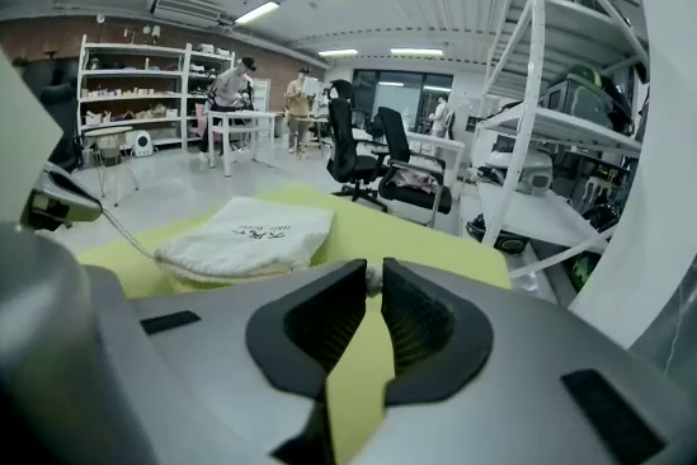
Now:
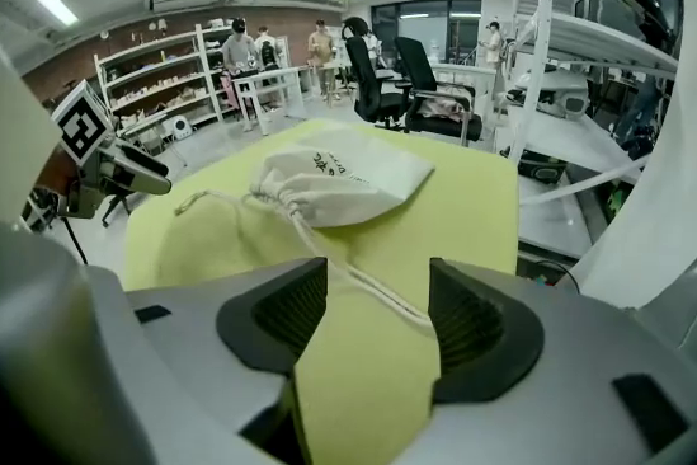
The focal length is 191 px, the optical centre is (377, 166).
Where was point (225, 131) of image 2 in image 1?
[187, 161]
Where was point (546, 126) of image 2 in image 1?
[518, 205]
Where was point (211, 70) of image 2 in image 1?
[188, 94]
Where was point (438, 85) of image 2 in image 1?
[411, 155]
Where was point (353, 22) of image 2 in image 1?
[340, 84]
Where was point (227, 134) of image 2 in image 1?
[188, 164]
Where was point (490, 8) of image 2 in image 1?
[460, 85]
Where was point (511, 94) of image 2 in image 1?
[480, 171]
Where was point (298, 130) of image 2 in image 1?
[277, 195]
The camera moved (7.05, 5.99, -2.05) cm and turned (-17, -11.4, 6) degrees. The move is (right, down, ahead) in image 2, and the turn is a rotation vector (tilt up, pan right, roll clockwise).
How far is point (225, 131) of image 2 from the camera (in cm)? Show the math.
Same point in image 1: (187, 161)
Lens distortion: too large to triangulate
Estimated depth ≈ 268.2 cm
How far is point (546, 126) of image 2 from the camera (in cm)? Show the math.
Same point in image 1: (518, 205)
Lens distortion: too large to triangulate
Estimated depth ≈ 69.6 cm
